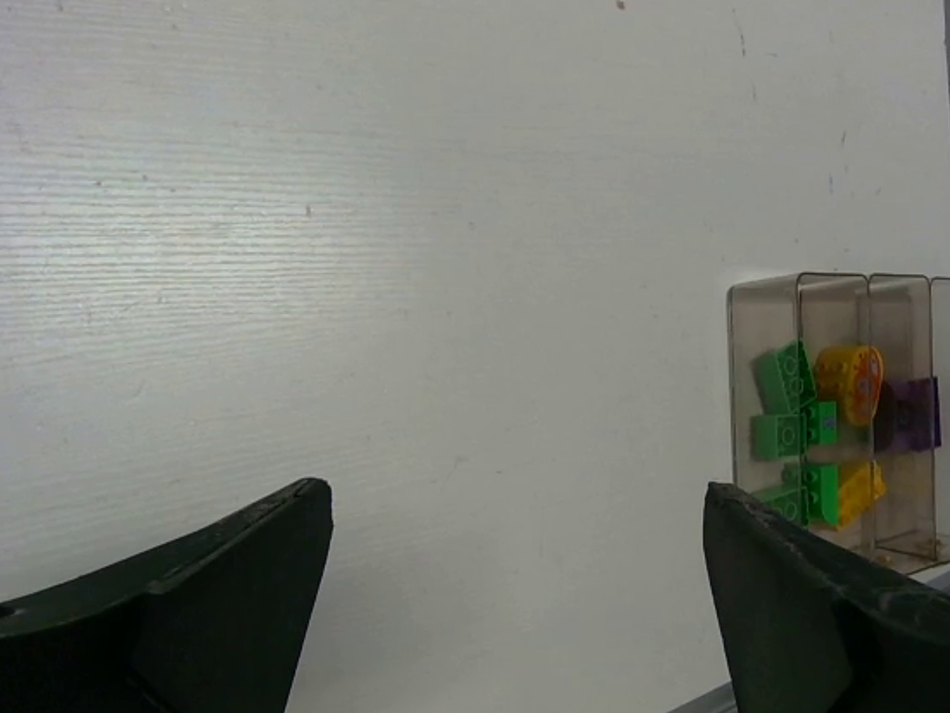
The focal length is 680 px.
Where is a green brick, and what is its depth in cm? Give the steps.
Location: (776, 432)
Endpoints: (752, 437), (804, 437)
Span in the image = 804 − 752 = 52 px
True span ≈ 3.7 cm
Depth = focal length × true span / span in the image = 680 × 3.7 / 52 = 48.4 cm
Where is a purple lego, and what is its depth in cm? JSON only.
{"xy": [905, 422], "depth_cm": 57.8}
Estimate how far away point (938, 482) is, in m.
0.643
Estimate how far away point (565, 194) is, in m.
0.420
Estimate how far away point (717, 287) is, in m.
0.488
